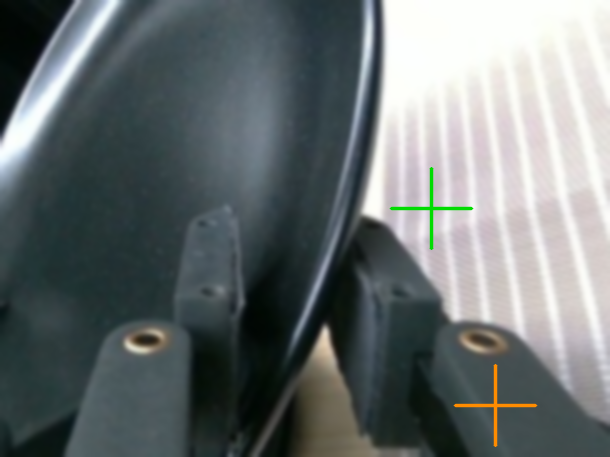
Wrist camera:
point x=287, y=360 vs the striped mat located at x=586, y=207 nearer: point x=287, y=360
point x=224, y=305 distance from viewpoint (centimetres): 7.4
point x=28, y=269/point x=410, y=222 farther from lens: point x=410, y=222
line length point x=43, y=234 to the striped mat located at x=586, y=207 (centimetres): 22.1
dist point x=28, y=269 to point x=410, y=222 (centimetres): 18.4
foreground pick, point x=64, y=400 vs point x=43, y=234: point x=64, y=400
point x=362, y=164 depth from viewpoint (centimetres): 8.5
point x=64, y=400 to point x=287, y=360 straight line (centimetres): 11.9
